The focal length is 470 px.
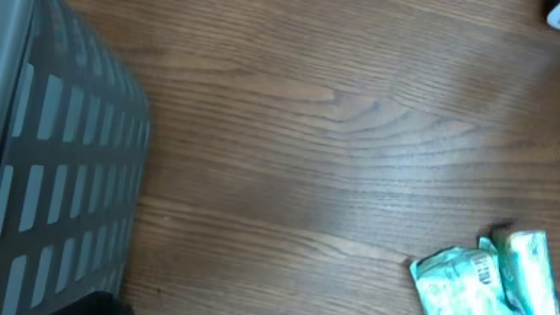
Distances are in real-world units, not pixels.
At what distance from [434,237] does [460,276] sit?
0.135ft

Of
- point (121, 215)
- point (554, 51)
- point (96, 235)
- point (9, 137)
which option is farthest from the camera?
point (554, 51)

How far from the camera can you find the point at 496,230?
39.3 centimetres

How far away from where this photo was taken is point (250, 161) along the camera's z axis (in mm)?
408

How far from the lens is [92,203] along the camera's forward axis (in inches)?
10.87

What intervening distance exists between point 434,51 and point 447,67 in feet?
0.060

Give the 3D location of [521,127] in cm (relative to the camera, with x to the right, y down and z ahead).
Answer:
(21.6, -2.7, 39.6)

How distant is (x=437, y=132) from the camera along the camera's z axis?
400mm

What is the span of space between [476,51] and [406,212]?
15.7cm

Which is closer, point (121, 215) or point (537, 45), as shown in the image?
point (121, 215)

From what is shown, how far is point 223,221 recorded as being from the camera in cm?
40.8

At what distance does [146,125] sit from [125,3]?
0.117 meters

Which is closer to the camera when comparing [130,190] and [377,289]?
[130,190]

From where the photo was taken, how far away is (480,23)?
401 millimetres

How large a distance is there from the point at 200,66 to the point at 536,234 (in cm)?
31.1

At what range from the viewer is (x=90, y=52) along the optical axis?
0.248 metres

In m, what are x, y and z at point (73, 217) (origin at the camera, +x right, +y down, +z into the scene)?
(-0.100, 0.029, 0.249)

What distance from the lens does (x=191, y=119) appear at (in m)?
0.412

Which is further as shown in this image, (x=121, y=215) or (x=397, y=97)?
(x=397, y=97)

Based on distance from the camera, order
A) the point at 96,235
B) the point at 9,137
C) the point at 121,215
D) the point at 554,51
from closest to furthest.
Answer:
the point at 9,137
the point at 96,235
the point at 121,215
the point at 554,51

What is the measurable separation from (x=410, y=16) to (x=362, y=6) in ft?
0.143

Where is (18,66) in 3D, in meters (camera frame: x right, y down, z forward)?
(-0.077, -0.027, 0.153)

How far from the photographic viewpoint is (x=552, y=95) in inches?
15.56
